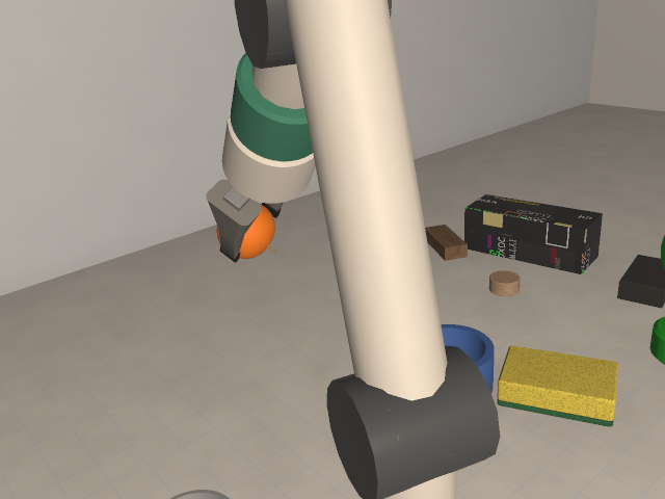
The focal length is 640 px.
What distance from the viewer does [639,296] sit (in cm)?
82.4

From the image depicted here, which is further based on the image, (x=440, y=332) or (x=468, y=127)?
(x=468, y=127)

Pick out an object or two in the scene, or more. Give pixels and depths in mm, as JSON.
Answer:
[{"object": "block", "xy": [446, 242], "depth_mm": 996}, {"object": "cylinder", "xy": [504, 283], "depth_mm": 863}, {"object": "sponge", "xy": [559, 385], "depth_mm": 636}, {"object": "box", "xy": [533, 232], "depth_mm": 935}]

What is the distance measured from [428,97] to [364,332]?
1.213 meters

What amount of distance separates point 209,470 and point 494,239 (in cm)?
56.8

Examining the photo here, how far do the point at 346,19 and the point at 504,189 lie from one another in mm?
1004

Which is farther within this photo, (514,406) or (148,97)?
(148,97)

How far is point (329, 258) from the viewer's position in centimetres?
102.7

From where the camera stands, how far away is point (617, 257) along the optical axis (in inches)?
37.57

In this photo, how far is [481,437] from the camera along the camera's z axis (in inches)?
13.76

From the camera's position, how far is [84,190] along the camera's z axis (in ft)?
3.374

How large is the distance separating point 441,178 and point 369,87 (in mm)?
1060

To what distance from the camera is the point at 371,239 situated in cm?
33.1

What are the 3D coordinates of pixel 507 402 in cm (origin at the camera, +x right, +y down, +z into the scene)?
(17.9, 15.7, 65.6)

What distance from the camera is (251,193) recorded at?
51.9 cm

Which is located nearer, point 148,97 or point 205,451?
point 205,451

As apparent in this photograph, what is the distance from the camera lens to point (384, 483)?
0.333 m

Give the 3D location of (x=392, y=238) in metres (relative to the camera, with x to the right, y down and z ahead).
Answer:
(0.031, -0.006, 0.331)
